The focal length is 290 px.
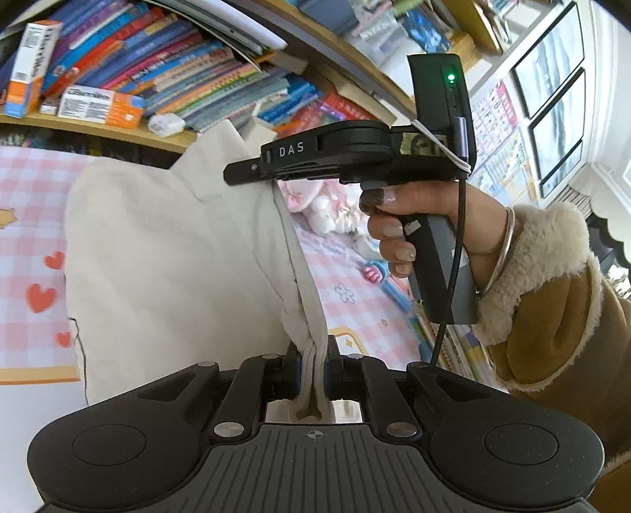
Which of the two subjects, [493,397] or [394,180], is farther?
[394,180]

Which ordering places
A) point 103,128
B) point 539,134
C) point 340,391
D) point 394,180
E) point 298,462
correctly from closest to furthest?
point 298,462 < point 340,391 < point 394,180 < point 103,128 < point 539,134

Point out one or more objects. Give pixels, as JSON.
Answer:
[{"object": "pink checked tablecloth", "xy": [28, 204]}]

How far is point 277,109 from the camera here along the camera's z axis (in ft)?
1.74

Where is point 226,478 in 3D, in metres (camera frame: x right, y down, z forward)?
(-0.016, 0.038, 0.043)

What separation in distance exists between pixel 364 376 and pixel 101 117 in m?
0.51

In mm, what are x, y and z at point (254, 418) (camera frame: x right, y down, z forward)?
(-15, 35, 63)

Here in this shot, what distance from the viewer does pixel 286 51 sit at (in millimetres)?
484

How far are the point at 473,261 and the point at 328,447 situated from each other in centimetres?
19.4

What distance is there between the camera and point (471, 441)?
0.161 feet

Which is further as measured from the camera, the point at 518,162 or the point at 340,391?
the point at 518,162

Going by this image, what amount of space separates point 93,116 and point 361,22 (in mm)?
464

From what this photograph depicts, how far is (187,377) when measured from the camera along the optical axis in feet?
0.27

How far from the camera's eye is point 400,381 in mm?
89

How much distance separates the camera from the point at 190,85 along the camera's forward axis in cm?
41.5

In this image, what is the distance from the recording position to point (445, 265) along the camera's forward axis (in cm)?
19.1

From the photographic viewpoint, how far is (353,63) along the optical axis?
511mm

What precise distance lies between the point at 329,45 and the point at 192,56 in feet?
0.88
